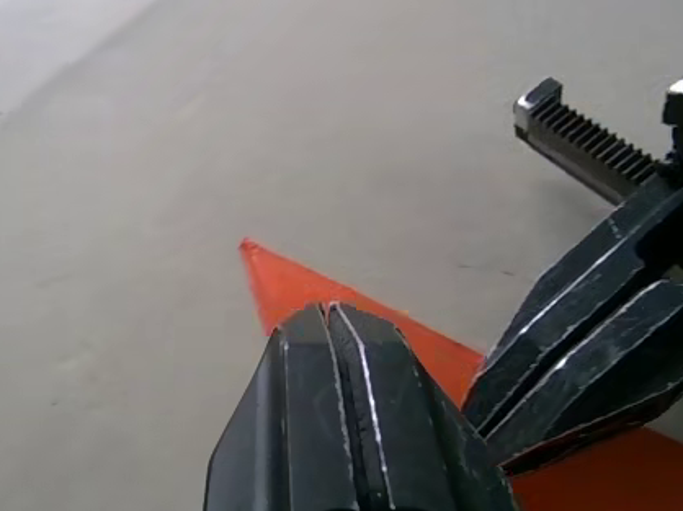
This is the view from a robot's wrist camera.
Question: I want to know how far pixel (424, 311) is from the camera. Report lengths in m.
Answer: approximately 0.154 m

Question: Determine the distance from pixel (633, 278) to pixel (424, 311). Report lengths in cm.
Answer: approximately 4.7 cm

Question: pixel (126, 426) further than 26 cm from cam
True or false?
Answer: false

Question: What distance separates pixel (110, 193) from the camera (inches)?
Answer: approximately 6.7 in

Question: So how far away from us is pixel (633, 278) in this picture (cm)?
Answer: approximately 12.2 cm

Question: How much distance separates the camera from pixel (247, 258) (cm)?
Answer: approximately 15.9 cm

